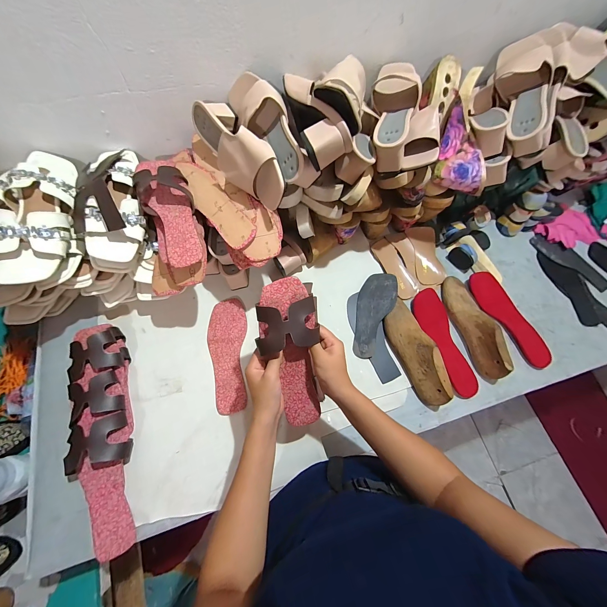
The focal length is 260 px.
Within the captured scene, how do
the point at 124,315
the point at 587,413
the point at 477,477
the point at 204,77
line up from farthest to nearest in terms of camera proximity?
the point at 587,413
the point at 477,477
the point at 124,315
the point at 204,77

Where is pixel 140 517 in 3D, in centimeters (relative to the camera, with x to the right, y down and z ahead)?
(-27.8, 36.5, 44.2)

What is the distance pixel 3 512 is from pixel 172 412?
1.440 feet

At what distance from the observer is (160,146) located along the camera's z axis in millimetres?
554

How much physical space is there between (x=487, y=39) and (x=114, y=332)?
1.00 m

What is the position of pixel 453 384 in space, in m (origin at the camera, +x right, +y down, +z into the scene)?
(0.319, 0.172, 0.552)

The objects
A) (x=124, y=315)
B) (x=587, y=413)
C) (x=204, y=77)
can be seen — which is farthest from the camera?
(x=587, y=413)

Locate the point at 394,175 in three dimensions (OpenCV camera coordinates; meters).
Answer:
(0.174, -0.245, 0.496)

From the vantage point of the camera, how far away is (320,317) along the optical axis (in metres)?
0.59

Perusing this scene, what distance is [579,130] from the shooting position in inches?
22.68

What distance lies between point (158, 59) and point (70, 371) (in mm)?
575

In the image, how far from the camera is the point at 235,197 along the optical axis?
48.5cm

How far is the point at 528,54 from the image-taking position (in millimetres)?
515

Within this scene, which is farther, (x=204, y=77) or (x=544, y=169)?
(x=544, y=169)

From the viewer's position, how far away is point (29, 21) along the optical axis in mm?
362

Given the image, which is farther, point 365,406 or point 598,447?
point 598,447

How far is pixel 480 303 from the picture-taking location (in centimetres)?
62.9

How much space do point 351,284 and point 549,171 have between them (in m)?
0.55

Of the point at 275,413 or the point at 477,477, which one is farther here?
the point at 477,477

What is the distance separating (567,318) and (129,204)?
3.312 ft

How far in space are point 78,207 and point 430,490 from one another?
702 mm

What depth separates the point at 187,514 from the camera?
44.5 cm

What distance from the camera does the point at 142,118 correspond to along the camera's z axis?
0.50 meters
